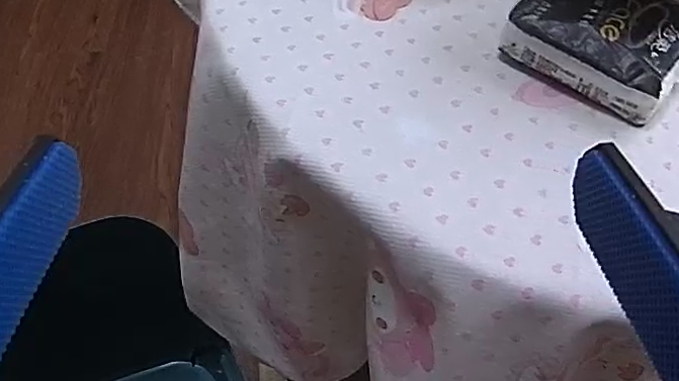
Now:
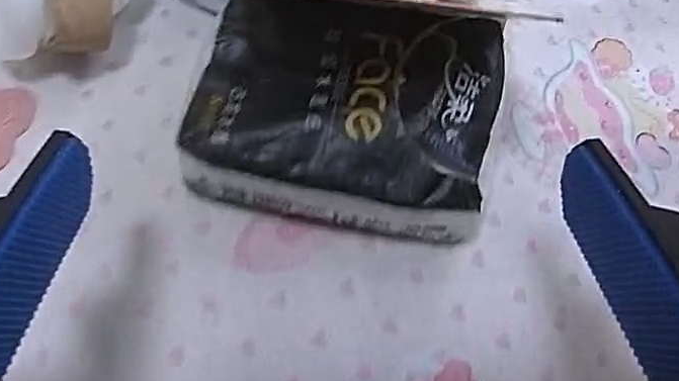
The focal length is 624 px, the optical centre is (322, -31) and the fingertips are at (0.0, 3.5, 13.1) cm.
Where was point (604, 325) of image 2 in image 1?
out of view
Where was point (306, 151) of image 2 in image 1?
[576, 35]
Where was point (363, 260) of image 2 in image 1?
[586, 118]
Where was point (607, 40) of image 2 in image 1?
out of view
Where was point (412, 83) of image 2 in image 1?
[639, 25]
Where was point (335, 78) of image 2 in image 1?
[600, 11]
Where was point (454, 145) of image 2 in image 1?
[654, 60]
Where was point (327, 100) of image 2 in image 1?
[593, 18]
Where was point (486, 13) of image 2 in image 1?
out of view
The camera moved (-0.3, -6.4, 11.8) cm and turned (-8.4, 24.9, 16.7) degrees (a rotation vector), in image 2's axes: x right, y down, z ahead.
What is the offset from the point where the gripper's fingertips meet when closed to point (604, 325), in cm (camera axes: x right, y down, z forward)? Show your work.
Same point in image 1: out of view, so can't triangulate
Estimated depth ≈ 12.2 cm
Right of the camera ≈ 6.8 cm
Down from the camera ≈ 8.7 cm
Offset = (right, down, depth) - fingertips = (6.8, 8.7, 12.2) - (0.0, 3.5, 13.1) = (6.8, 5.2, -0.9) cm
Between the fingers? no
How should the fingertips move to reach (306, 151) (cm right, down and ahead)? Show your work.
Same point in image 1: (576, 35)
Lens distortion: large, but it has little effect on this depth
With the camera's turn undone = (576, 35) rotated by (8.4, -24.9, -16.7) degrees = (290, -91)
Parallax in y = -91 - 151 = -242 px
Pixels from centre = -91 - (-31) = -60 px
Depth = (focal length * move down - pixels from centre * move ahead) / parallax = (624 * (-6.4) - (-60) * 11.8) / (-242) = (-3993.6 - (-708)) / (-242) = -3285.6 / (-242) = 13.6 cm
Right of the camera = (x - centre x) * depth / focal length = (306 - 322) * 13.6 / 624 = -0.3 cm
Down from the camera = (y - centre y) * depth / focal length = (151 - (-31)) * 13.6 / 624 = 4.0 cm
Offset = (right, down, depth) - fingertips = (-0.3, 4.0, 13.6) - (0.0, 3.5, 13.1) = (-0.3, 0.5, 0.5) cm
Between the fingers? yes
